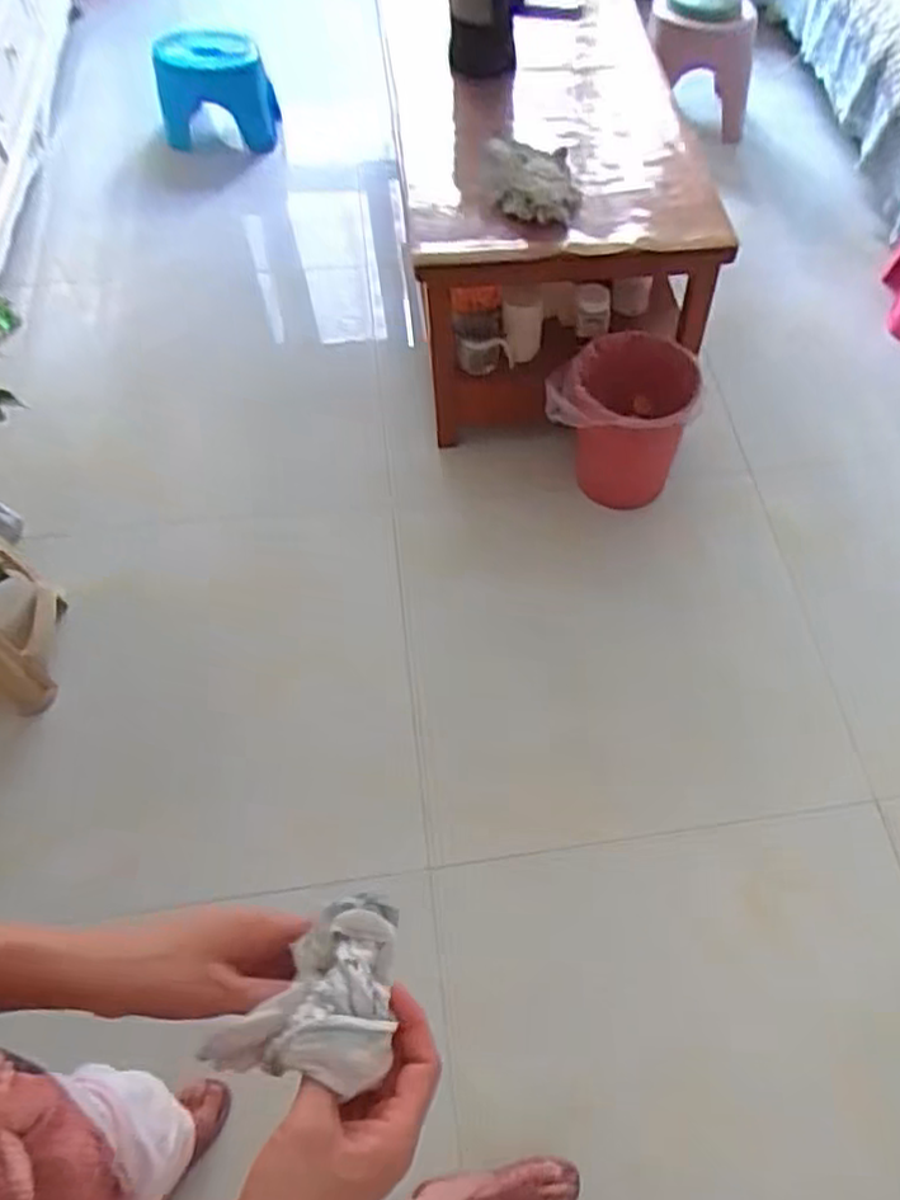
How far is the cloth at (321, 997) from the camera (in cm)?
39.9
